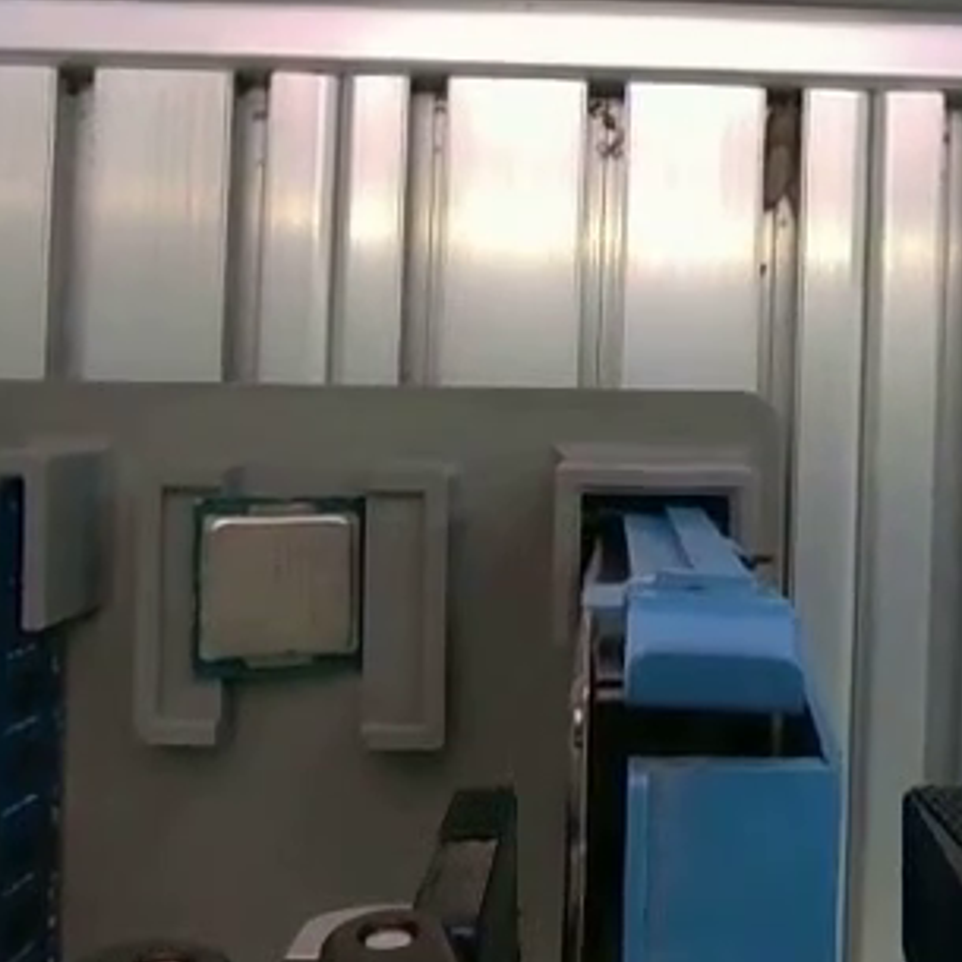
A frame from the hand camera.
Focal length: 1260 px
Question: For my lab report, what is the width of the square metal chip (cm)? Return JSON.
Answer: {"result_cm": 3.2}

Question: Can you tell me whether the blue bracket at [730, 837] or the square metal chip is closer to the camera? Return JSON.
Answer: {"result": "blue bracket"}

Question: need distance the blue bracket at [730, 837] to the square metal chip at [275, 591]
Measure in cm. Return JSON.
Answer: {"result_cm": 16.4}

